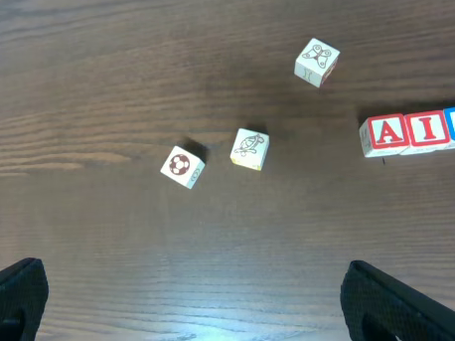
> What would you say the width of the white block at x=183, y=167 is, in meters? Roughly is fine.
0.04
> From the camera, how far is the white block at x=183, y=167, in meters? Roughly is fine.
0.32
